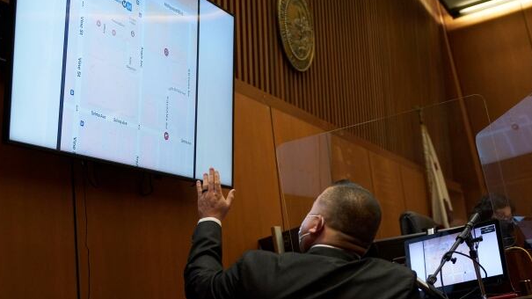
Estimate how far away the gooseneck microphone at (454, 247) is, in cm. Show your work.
Edges: (480, 212), (429, 285)
Actual size across the view ≈ 37.5 cm
Size in pixels = √((480 − 429)² + (285 − 212)²) = 89 px
Focal length ≈ 660 px
Distance = focal length × actual size ÷ size in pixels = 660 × 37.5 ÷ 89 = 278.1 cm
